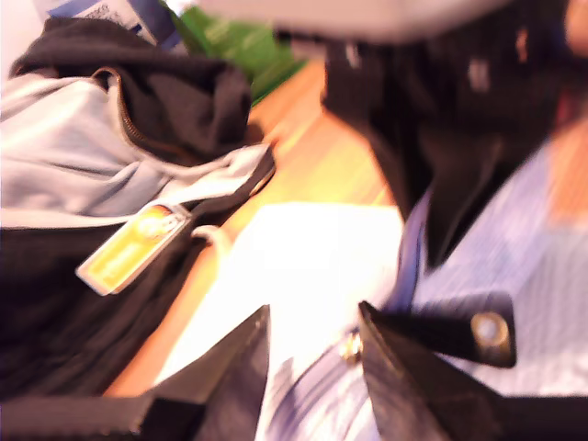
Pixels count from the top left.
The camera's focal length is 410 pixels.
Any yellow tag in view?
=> yep
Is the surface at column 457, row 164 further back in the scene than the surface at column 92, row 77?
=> nope
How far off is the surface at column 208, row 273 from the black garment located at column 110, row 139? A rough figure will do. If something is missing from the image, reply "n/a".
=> 17cm
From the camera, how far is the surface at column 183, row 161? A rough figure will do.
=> 42cm
